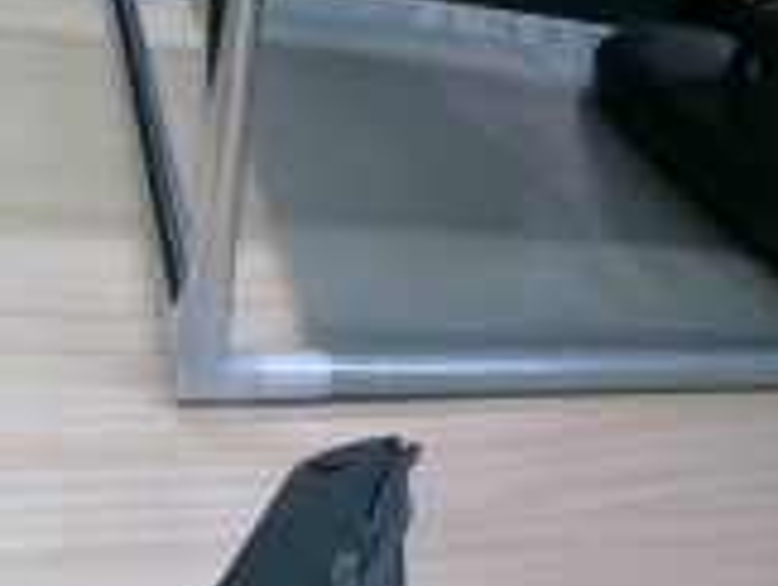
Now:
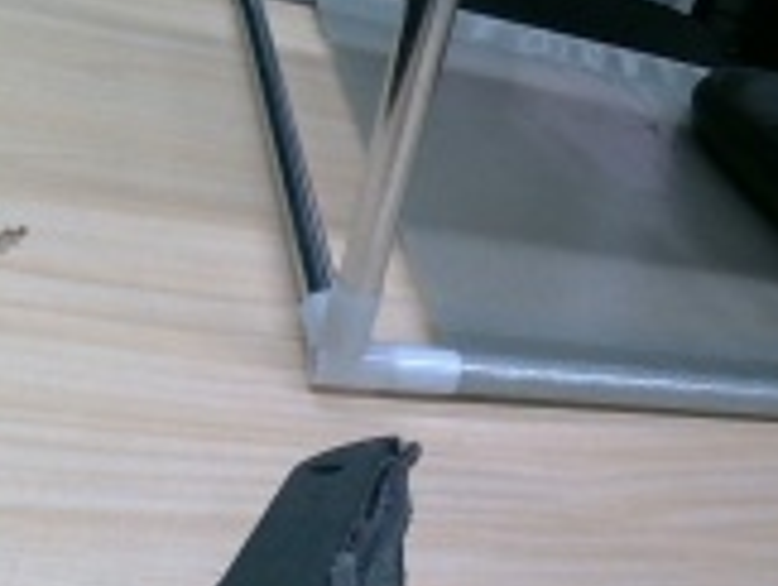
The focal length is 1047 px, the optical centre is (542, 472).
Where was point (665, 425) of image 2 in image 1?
[555, 407]
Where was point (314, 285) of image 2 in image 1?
[175, 295]
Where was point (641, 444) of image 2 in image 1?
[528, 430]
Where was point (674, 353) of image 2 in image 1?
[565, 331]
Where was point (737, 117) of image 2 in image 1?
[638, 77]
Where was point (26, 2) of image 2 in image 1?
out of view
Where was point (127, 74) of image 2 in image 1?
out of view
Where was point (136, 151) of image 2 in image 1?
out of view
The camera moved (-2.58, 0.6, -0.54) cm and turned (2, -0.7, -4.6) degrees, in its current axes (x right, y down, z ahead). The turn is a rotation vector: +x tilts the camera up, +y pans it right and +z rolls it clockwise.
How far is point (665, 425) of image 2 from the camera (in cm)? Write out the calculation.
Same point in image 1: (555, 407)
Lens distortion: small
Corrected for the turn = (555, 407) rotated by (-2, 0.7, 4.6) degrees = (571, 445)
Parallax in x = 571 - 665 = -94 px
Pixels from centre = 571 - 542 = 29 px
Depth = (focal length × move right - pixels from centre × move ahead) / parallax = (1047 × (-2.58) - 29 × (-0.54)) / (-94) = (-2701.26 - (-15.66)) / (-94) = -2685.6 / (-94) = 28.6 cm
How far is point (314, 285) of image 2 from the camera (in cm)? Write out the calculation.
Same point in image 1: (175, 295)
Lens distortion: small
Corrected for the turn = (175, 295) rotated by (-2, 0.7, 4.6) degrees = (205, 305)
Parallax in x = 205 - 314 = -109 px
Pixels from centre = 205 - 542 = -337 px
Depth = (focal length × move right - pixels from centre × move ahead) / parallax = (1047 × (-2.58) - (-337) × (-0.54)) / (-109) = (-2701.26 - 181.98) / (-109) = -2883.24 / (-109) = 26.5 cm
